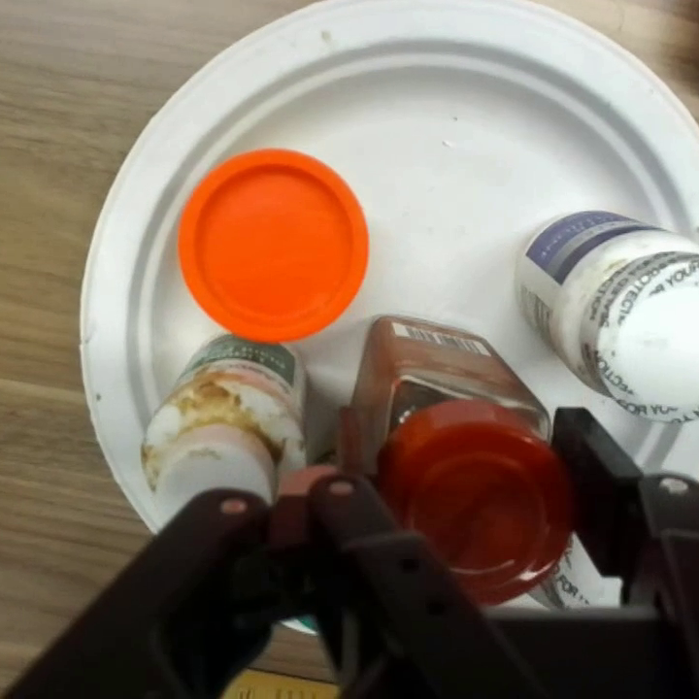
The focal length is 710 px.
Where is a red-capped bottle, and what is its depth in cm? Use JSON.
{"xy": [430, 360], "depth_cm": 19.1}
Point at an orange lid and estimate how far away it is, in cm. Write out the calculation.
Location: (275, 247)
Opposite edges: (176, 246), (368, 246)
Span in the image = 368 - 176 = 192 px
Physical span ≈ 5.1 cm
Distance = focal length × physical span / span in the image = 710 × 5.1 / 192 = 18.9 cm
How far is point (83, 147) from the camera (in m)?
0.233
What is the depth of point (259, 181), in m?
0.186
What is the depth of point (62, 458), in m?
0.259
